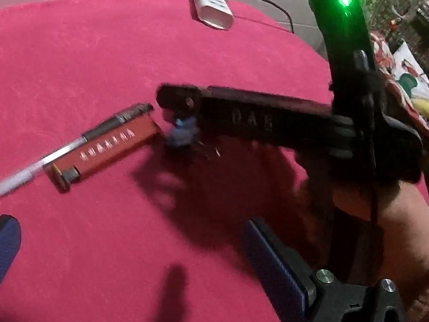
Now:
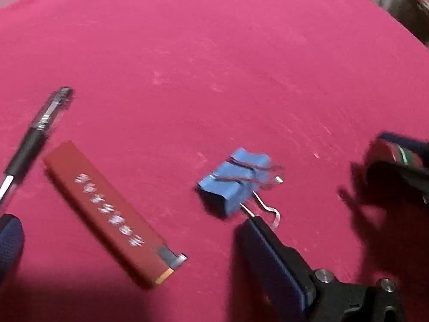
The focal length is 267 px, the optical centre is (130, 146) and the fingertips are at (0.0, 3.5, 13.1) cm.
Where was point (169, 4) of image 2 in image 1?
[159, 35]
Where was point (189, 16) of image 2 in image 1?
[172, 47]
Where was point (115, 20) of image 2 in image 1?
[120, 38]
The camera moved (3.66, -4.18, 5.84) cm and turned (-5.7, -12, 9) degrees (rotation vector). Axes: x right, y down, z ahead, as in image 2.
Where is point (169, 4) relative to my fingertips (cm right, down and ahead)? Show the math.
Match in image 1: (159, 35)
Lens distortion: too large to triangulate
Depth by eye ≈ 21.4 cm
Right of the camera ≈ 3.5 cm
Down from the camera ≈ -12.9 cm
From the fingertips = (right, down, depth) - fingertips = (3.5, -12.9, 21.4) - (0.0, 3.5, 13.1) = (3.5, -16.4, 8.3) cm
Would closing now pinch that exact spot? no
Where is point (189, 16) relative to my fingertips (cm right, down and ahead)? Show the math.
Match in image 1: (172, 47)
Lens distortion: too large to triangulate
Depth by eye ≈ 20.1 cm
Right of the camera ≈ 4.9 cm
Down from the camera ≈ -11.0 cm
From the fingertips = (right, down, depth) - fingertips = (4.9, -11.0, 20.1) - (0.0, 3.5, 13.1) = (4.9, -14.5, 7.0) cm
Would closing now pinch that exact spot? no
